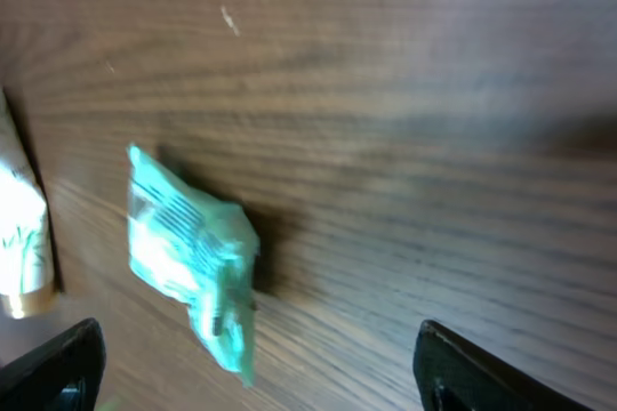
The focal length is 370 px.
Which of the two gets the larger horizontal pixel coordinate, the teal packet at (193, 239) or the white printed tube?
=> the teal packet
If a scanner swept across the photo starting from its right edge, which would it reach first, the teal packet at (193, 239) or the white printed tube?
=> the teal packet
